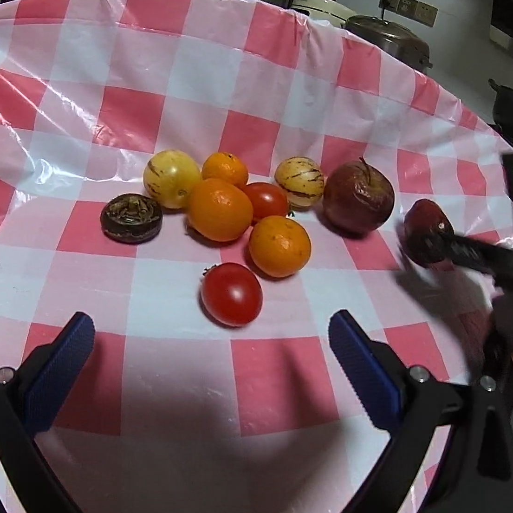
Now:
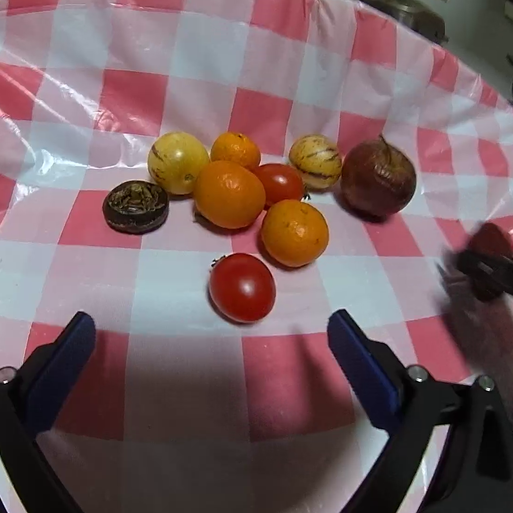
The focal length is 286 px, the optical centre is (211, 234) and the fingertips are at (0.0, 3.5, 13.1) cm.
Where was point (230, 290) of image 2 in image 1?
[221, 296]
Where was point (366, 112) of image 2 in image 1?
[349, 135]
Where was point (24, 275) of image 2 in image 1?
[22, 279]
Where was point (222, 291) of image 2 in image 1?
[213, 296]
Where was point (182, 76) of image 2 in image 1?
[178, 97]
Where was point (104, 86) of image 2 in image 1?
[104, 101]
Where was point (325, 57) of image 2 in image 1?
[312, 83]
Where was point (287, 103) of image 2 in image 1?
[274, 126]
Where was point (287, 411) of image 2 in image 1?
[274, 409]
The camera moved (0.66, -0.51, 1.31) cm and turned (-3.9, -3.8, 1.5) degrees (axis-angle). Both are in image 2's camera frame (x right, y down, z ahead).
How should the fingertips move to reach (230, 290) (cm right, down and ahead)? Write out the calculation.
Same point in image 1: (221, 296)
Lens distortion: too large to triangulate
Depth ≈ 13.3 cm
Right of the camera = (x - centre x) · depth / focal length = (230 - 211) · 13.3 / 286 = 0.9 cm
Down from the camera = (y - centre y) · depth / focal length = (290 - 234) · 13.3 / 286 = 2.6 cm
Offset = (right, down, depth) - fingertips = (0.9, 2.6, 13.3) - (0.0, 3.5, 13.1) = (0.9, -0.9, 0.2) cm
Is that point where the fingertips would close? yes
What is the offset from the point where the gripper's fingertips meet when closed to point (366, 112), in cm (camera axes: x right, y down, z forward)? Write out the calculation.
Same point in image 1: (349, 135)
Lens distortion: too large to triangulate
Depth ≈ 23.7 cm
Right of the camera ≈ 15.5 cm
Down from the camera ≈ -12.2 cm
Offset = (right, down, depth) - fingertips = (15.5, -12.2, 23.7) - (0.0, 3.5, 13.1) = (15.5, -15.7, 10.6) cm
Is that point where the fingertips would close? no
